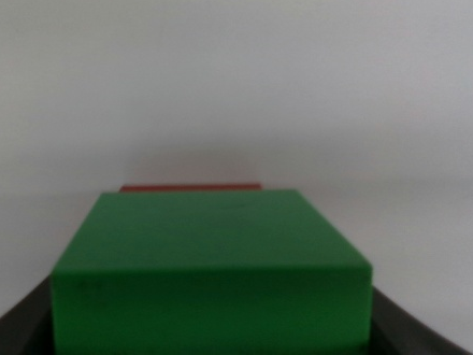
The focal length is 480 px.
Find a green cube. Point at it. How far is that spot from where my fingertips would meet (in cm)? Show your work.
Where the fingertips would meet: pixel (208, 295), depth ≈ 11.9 cm
Green cube: pixel (203, 272), depth ≈ 8.0 cm
Ahead = object depth - fingertip depth = 8.0 - 11.9 = -3.9 cm
Right of the fingertips ≈ -0.3 cm
Down from the fingertips ≈ -1.4 cm
Straight-line distance = √(ahead² + right² + down²) = √((-3.9)² + (-0.3)² + (-1.4)²) = 4.2 cm
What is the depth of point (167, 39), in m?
0.174
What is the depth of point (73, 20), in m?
0.172
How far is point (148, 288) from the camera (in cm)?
8.0
